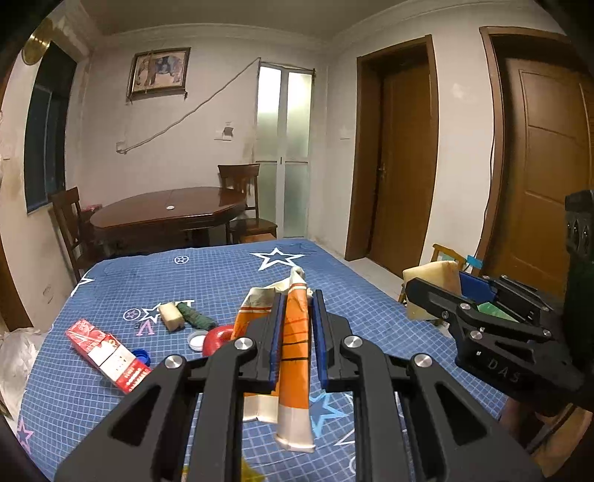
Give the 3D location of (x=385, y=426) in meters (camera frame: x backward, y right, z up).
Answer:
(-0.040, 0.021, -0.045)

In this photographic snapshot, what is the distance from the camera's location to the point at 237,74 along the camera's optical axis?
1.701 meters

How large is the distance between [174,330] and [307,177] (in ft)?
7.984

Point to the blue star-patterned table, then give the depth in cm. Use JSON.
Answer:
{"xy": [230, 267], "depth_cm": 53.2}

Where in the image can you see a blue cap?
(141, 357)

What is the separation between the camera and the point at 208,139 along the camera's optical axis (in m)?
1.844

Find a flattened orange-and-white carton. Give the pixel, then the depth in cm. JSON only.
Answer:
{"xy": [293, 356], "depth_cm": 9.0}

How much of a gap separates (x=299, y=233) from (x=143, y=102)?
2289mm

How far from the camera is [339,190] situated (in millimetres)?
2339

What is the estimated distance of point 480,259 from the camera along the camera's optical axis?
3.637ft

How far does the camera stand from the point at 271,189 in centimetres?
241.1

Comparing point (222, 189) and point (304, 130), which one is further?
point (304, 130)

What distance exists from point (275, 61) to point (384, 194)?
182.1 cm

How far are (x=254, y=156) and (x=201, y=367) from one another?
2302mm

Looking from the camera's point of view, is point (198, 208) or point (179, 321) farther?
point (198, 208)

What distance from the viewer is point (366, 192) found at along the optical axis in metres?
2.160

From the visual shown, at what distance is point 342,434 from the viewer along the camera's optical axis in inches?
6.93

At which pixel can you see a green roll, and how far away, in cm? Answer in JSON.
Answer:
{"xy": [195, 317], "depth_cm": 32.7}

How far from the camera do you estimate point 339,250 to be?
2.500 meters

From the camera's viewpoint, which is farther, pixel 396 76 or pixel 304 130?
pixel 304 130

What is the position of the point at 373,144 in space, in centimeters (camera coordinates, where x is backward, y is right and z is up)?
(-199.9, 72.9, 98.6)

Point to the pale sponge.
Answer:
[431, 278]

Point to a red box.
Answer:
(108,354)
